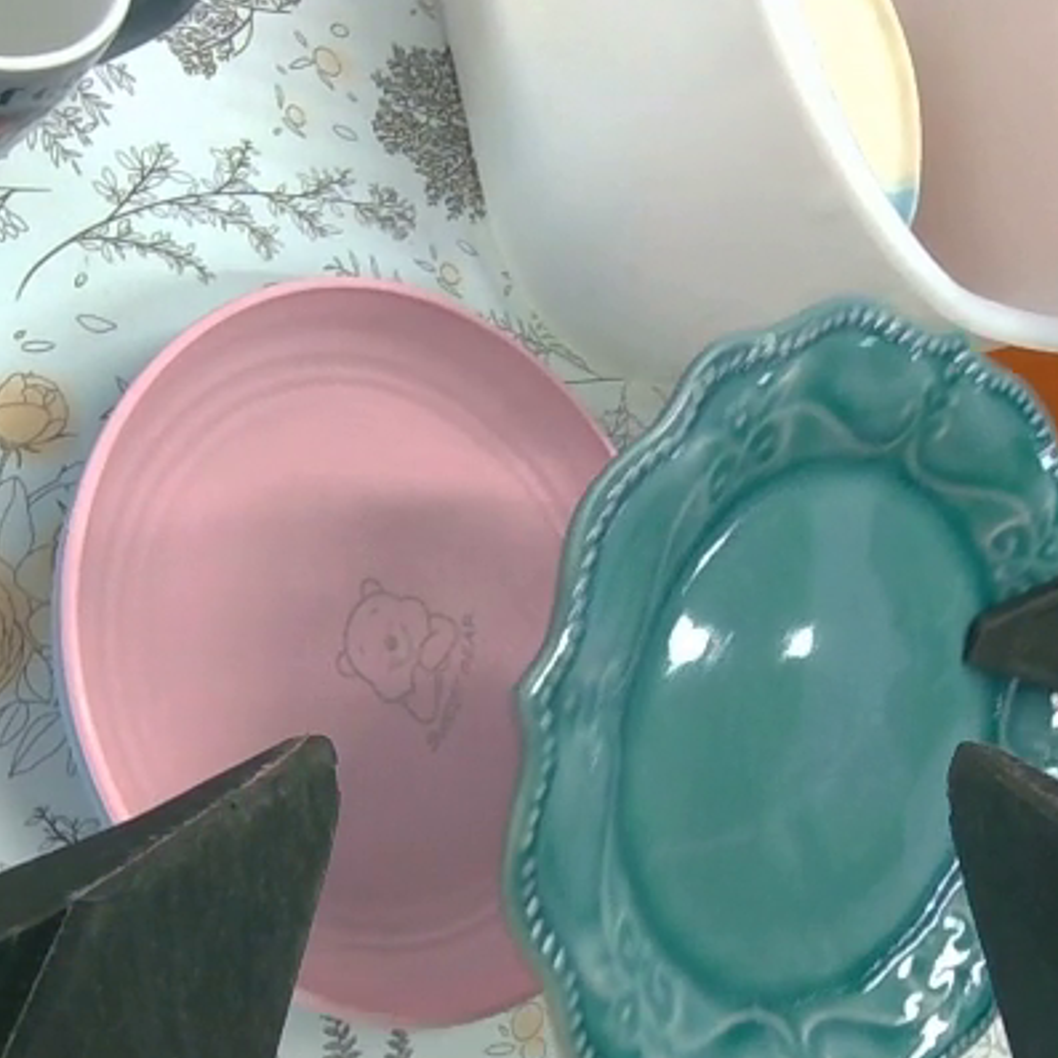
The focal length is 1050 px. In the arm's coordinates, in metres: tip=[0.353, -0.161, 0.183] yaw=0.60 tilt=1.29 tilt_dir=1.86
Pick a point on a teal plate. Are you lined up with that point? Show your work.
Teal plate: at (752, 696)
Going straight down, the gripper lands at: (163, 831)
Offset right in the picture ≈ 0.087 m
Offset up in the picture ≈ 0.031 m
Picture right, in the arm's axes = (cos(yaw), sin(yaw)) = (cos(0.60), sin(0.60)) = (0.825, 0.565)
Picture up, in the arm's axes = (-sin(yaw), cos(yaw)) = (-0.565, 0.825)
Move = offset right × picture right + offset up × picture up = 0.087 × (0.825, 0.565) + 0.031 × (-0.565, 0.825) = (0.054, 0.075) m
Goal = tip + move = (0.353, -0.161) + (0.054, 0.075) = (0.407, -0.086) m
Distance to move = √(0.054² + 0.075²) = 0.092 m
Lined up (within 0.02 m)? 0.092 ≥ 0.02, so no
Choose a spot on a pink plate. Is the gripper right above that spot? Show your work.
Pink plate: at (331, 494)
Going straight down, the gripper lands at: (163, 831)
Offset right in the picture ≈ 0.025 m
Offset up in the picture ≈ 0.092 m
Picture right, in the arm's axes = (cos(yaw), sin(yaw)) = (cos(0.60), sin(0.60)) = (0.825, 0.565)
Picture up, in the arm's axes = (-sin(yaw), cos(yaw)) = (-0.565, 0.825)
Move = offset right × picture right + offset up × picture up = 0.025 × (0.825, 0.565) + 0.092 × (-0.565, 0.825) = (-0.031, 0.090) m
Goal = tip + move = (0.353, -0.161) + (-0.031, 0.090) = (0.322, -0.071) m
Distance to move = √((-0.031)² + 0.090²) = 0.095 m
Lined up (within 0.02 m)? 0.095 ≥ 0.02, so no
